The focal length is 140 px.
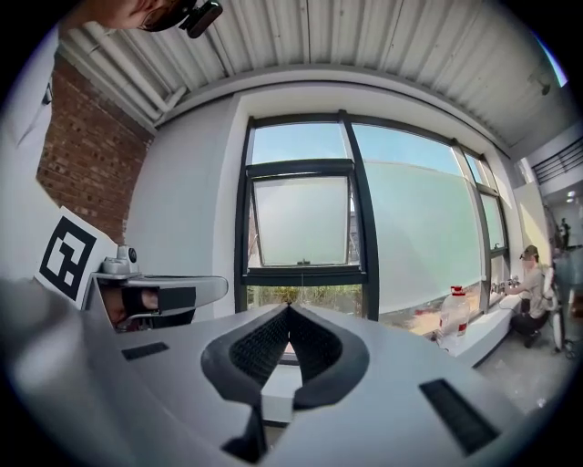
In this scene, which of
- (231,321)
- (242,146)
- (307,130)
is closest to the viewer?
(231,321)

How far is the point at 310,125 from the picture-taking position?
1.196 meters

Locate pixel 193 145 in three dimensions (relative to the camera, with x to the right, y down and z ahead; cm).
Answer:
(-75.7, -70.3, 82.7)

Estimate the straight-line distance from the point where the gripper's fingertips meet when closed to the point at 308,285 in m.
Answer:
0.839

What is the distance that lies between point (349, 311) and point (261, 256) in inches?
35.80

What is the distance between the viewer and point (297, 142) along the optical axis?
1.184 metres

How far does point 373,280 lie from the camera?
2.639 feet

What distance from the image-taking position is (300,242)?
1.244 m

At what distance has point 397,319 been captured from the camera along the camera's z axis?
33.25 inches

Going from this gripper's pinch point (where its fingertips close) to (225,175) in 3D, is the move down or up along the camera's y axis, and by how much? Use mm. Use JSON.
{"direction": "up", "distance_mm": 442}

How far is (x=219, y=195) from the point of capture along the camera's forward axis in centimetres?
75.0

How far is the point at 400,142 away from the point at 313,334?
182.3 cm

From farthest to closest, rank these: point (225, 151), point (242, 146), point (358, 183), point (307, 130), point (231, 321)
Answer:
point (307, 130)
point (242, 146)
point (358, 183)
point (225, 151)
point (231, 321)

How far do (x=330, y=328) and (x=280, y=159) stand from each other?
1.349m

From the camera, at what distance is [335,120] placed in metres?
1.140

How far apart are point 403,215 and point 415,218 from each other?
14.1 centimetres

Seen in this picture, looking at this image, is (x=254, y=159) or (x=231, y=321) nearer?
(x=231, y=321)

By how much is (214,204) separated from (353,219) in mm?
1028

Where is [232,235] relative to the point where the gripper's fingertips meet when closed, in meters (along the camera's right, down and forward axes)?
(-0.396, -0.053, 0.808)

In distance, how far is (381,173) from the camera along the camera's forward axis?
1.021 m

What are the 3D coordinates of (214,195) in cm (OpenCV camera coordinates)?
(-44.3, -23.3, 72.5)

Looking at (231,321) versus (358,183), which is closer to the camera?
(231,321)

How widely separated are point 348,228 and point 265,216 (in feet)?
2.397

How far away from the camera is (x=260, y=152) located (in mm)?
1205

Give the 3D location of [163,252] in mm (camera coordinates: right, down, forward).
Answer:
(-838, 108, 713)

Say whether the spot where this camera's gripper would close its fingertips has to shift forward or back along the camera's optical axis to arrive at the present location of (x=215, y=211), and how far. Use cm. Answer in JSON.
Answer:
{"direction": "forward", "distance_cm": 60.3}

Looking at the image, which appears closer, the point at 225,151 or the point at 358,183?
the point at 225,151
